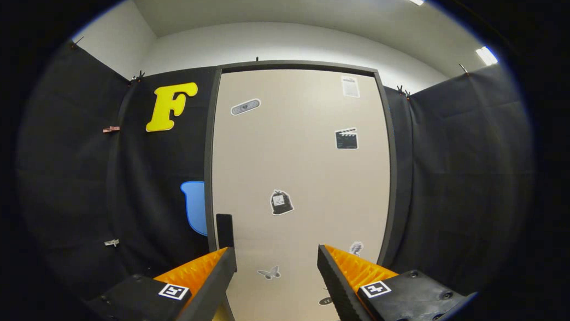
[INFO] nearest pick (the dark handle seen at (224, 230), the spot at (158, 199)): dark handle seen at (224, 230)
[INFO] sensor-to-shoe cabinet seen at (300, 187) distance (centimeters): 31.8
[INFO] the spot at (402, 255) distance from lens (centimeters): 86.7
[INFO] the spot at (158, 263) range from camera (centimeters): 60.6
[INFO] depth reading for the spot at (246, 92) (centimeters): 33.7
[INFO] estimated depth of the spot at (170, 62) (centimeters): 90.8
[INFO] camera depth of the spot at (411, 248) (centimeters): 82.8
